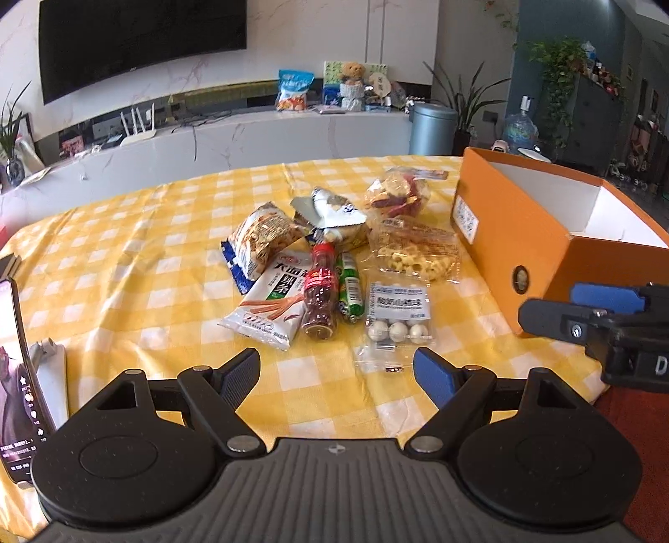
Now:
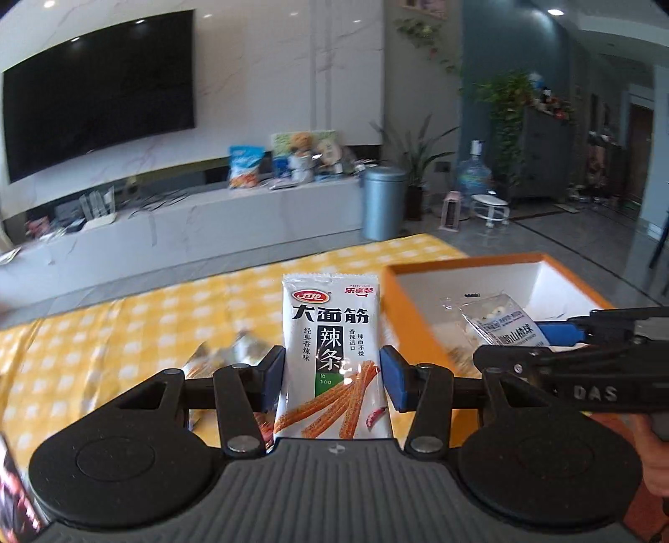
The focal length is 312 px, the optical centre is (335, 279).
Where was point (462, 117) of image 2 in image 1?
[514, 71]
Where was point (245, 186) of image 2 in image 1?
[292, 109]
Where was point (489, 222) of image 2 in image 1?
hidden
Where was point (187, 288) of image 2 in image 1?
[244, 172]
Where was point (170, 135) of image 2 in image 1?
[218, 56]
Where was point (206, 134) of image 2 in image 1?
[256, 57]
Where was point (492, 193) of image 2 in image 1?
[538, 150]
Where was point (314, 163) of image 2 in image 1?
[364, 93]
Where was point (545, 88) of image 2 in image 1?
[597, 61]
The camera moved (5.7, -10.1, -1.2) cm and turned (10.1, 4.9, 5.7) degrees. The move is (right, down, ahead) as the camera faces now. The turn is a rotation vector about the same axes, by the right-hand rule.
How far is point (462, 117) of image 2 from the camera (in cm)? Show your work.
Same point in image 1: (514, 71)
Lens distortion: too large to triangulate
Depth by eye ≈ 211.0 cm
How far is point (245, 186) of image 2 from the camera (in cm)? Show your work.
Same point in image 1: (292, 109)
Lens distortion: too large to triangulate
Depth by eye ≈ 165.7 cm
